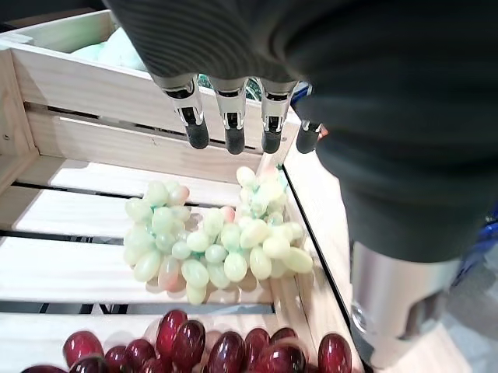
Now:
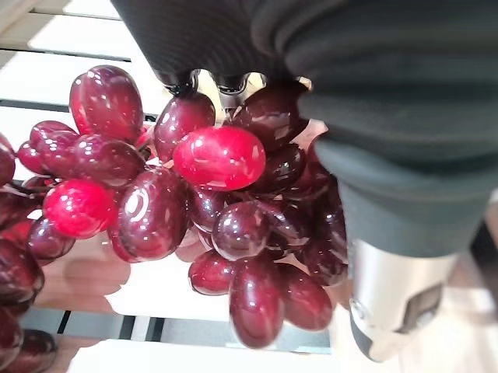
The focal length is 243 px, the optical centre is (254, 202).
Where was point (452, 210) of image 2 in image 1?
on the gripper
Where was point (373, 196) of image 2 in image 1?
on the gripper
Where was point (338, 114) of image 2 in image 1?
on the gripper
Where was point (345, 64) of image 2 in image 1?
on the gripper
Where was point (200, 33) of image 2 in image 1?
on the gripper
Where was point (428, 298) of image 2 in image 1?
on the gripper
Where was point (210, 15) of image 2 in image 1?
on the gripper
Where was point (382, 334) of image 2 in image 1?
on the gripper
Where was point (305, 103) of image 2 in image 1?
on the gripper
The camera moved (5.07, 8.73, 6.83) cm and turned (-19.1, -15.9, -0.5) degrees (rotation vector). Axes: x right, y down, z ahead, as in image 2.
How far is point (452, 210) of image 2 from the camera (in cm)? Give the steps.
In image 1: it moves with the camera, so can't triangulate
Depth ≈ 5.2 cm
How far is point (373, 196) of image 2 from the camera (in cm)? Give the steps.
In image 1: it moves with the camera, so can't triangulate
Depth ≈ 5.9 cm
